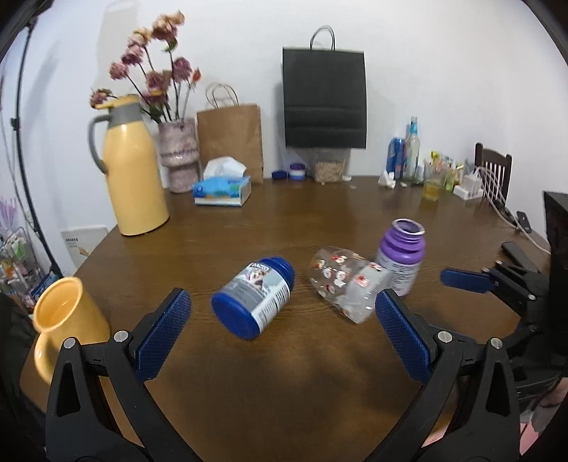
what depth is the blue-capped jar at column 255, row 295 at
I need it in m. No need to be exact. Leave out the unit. 0.20
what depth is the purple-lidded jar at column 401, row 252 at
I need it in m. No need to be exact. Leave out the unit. 0.24
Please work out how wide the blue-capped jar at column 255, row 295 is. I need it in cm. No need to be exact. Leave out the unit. 6
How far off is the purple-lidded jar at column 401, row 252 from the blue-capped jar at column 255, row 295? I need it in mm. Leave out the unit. 177
